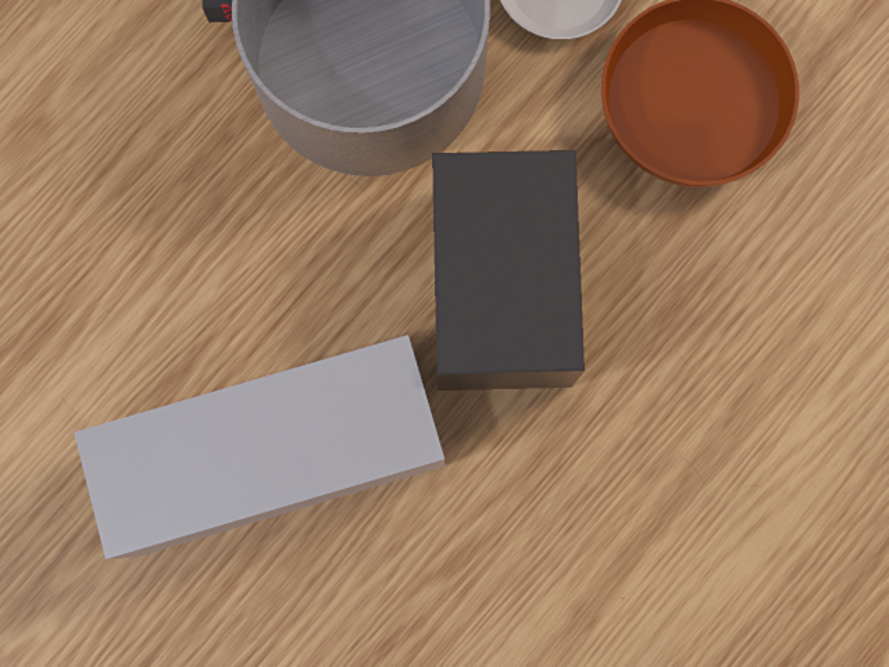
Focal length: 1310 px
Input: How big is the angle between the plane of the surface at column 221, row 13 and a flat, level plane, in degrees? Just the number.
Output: 89
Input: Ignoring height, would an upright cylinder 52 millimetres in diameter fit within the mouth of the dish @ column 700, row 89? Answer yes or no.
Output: Yes
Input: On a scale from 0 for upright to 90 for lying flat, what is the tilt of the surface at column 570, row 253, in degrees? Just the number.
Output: 89
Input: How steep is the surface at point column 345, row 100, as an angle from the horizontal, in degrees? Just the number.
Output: 0
